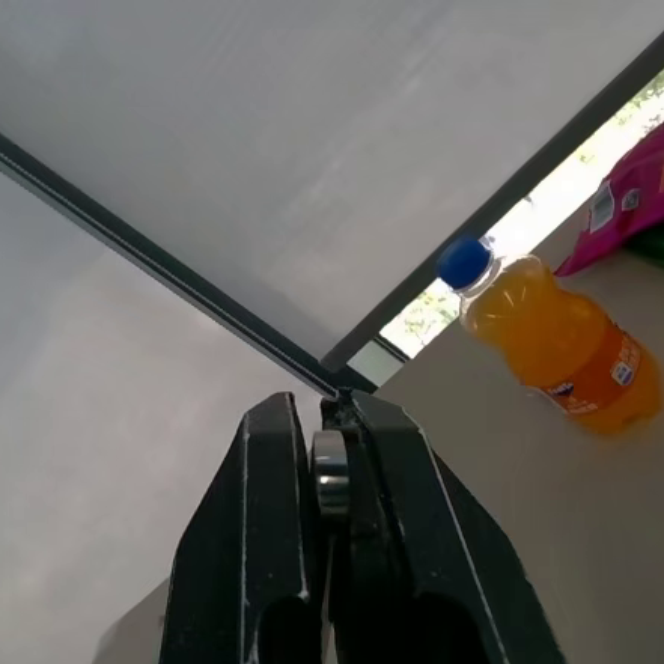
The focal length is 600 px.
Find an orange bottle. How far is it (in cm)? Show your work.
Pixel: (563, 347)
Opposite edges: (451, 245), (641, 417)
Span in pixels = sqrt((641 - 451)^2 + (417 - 245)^2) = 256 px
Physical span ≈ 15.7 cm
Depth = focal length * physical span / span in pixels = 600 * 15.7 / 256 = 36.8 cm
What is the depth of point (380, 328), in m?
0.825
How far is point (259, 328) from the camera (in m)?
0.829
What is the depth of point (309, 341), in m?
0.857
